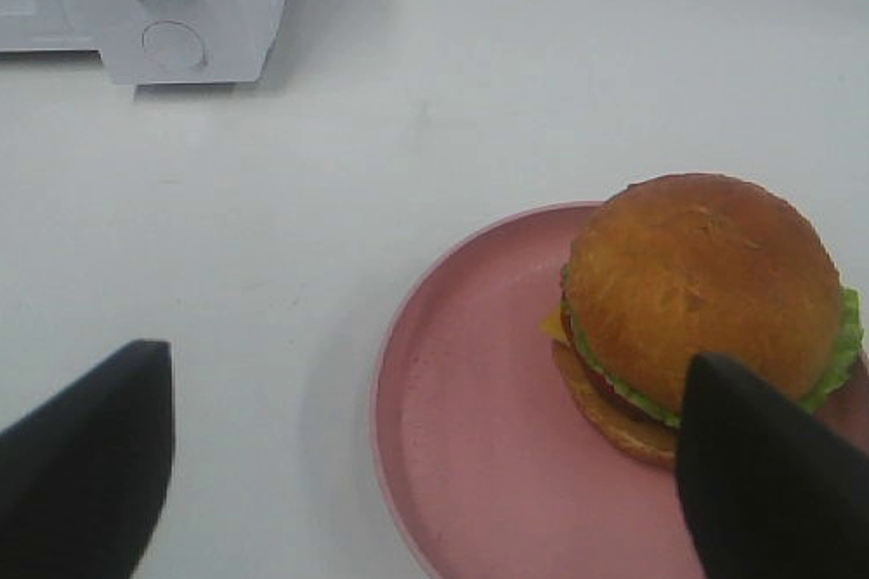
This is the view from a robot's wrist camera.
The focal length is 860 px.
Question: Tell me whether the pink plate @ (x=470, y=491) is above or below the gripper axis in the wrist view, and how far.
Answer: Moving 16.6 cm down aligns it.

Question: Determine whether the burger @ (x=699, y=318) is positioned to the right of the gripper in the frame.
Answer: Yes

Question: Given the gripper's current pointing direction, how far ahead of the fingertips is the pink plate @ (x=470, y=491)?
Answer: Estimated 17.8 cm.

Question: State the lateral offset of the pink plate @ (x=470, y=491) with respect to the gripper tips.
Answer: I'd say 1.8 cm to the right.

Question: What's the forward offset of the burger @ (x=699, y=318) from the fingertips along the tool axis?
Answer: The burger @ (x=699, y=318): 15.6 cm.

